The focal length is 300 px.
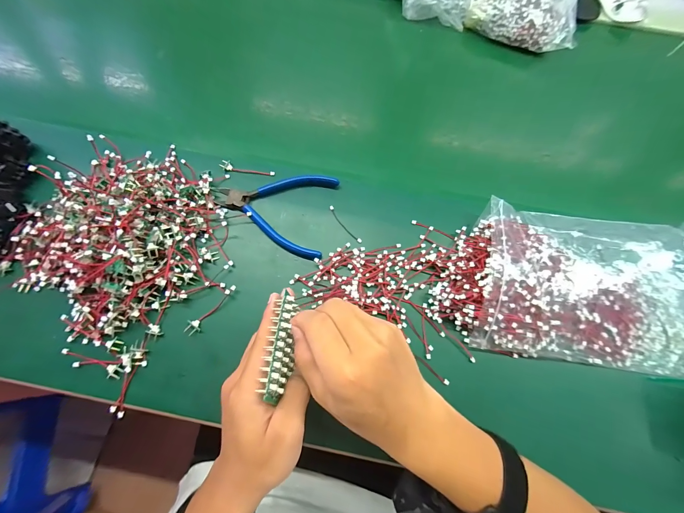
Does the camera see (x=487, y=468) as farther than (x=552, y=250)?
No

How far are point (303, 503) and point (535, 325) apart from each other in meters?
0.365

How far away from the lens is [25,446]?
2.305ft

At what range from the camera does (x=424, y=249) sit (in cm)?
35.2

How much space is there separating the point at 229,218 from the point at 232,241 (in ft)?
0.093

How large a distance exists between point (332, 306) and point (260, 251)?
0.167 m

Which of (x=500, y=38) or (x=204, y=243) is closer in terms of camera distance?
(x=204, y=243)

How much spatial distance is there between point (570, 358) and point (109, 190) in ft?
1.707

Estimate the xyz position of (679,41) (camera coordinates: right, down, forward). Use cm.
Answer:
(55.9, -35.7, 50.1)

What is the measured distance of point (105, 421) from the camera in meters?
0.925

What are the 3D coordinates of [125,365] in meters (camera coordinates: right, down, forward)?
(-0.213, 0.108, 0.299)

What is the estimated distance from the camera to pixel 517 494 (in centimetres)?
21.7

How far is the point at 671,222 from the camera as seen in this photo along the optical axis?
1008 millimetres

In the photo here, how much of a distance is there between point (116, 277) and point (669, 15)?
96.2 centimetres

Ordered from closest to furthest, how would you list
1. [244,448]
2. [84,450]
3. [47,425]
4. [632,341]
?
[244,448], [632,341], [47,425], [84,450]

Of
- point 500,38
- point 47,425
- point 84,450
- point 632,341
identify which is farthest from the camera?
point 84,450

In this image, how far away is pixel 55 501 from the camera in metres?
0.764

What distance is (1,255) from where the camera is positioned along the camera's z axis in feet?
1.075

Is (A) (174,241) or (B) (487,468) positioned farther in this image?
(A) (174,241)

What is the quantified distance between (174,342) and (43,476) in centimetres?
83.6

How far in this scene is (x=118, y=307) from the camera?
309mm

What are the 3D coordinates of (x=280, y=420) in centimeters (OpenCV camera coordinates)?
(-4.3, 11.7, 21.5)

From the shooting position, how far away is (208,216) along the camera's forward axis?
13.79 inches
